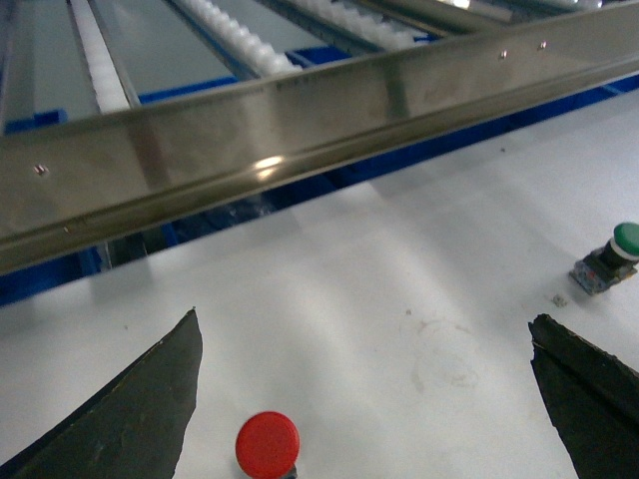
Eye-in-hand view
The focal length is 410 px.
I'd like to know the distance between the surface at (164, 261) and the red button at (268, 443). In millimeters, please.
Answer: Close to 232 mm.
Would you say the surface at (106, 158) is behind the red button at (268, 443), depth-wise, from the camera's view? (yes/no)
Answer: Yes.
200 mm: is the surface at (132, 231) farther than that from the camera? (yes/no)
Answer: Yes.
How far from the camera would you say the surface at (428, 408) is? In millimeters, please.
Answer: Roughly 326 mm from the viewpoint.
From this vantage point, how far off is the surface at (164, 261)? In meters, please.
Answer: About 0.400 m from the camera.
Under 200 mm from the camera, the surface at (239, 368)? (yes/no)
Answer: No.
